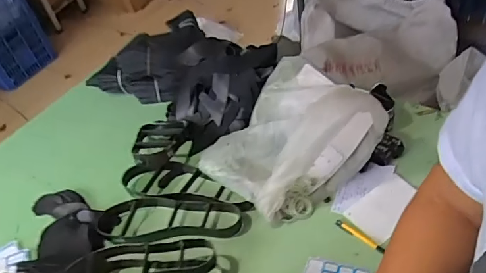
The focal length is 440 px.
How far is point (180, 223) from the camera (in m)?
0.877
